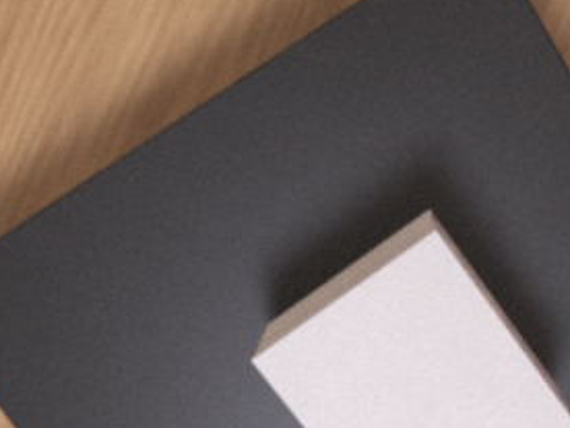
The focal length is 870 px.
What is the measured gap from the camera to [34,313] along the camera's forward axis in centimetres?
20.5

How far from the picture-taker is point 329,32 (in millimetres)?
187

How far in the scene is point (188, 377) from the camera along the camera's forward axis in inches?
8.00

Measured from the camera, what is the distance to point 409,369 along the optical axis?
17.1 centimetres

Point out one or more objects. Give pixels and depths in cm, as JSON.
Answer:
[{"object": "block", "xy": [412, 379], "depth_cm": 17.1}, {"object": "box", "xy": [281, 211], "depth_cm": 19.4}]

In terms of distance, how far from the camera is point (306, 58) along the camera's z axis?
0.188m

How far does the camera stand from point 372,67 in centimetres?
18.7

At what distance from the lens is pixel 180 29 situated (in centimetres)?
21.7
